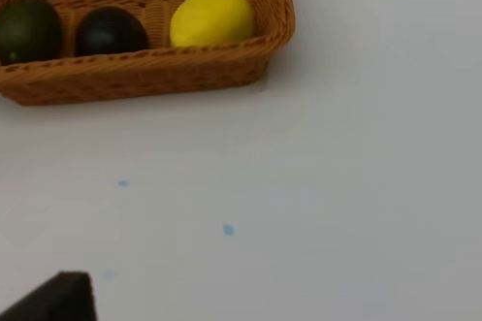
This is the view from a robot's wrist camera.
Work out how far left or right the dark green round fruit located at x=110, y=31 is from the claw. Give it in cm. 16.7 left
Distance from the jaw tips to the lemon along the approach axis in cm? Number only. 42.3
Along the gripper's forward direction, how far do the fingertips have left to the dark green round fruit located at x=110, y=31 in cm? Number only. 41.1
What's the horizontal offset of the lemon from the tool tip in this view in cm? 7.7 left
